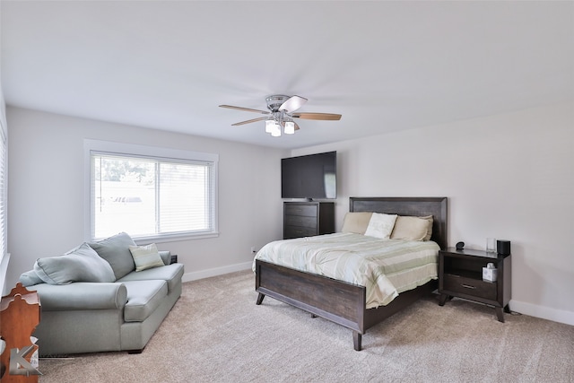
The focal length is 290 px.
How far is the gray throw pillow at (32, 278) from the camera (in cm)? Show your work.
Opposite edges: (18, 281), (37, 274)
Real size ≈ 17.0 cm
Size in the image = √((37 − 18)² + (281 − 274)²) = 20 px
Distance = focal length × real size / size in the image = 290 × 17.0 / 20 = 246.5 cm
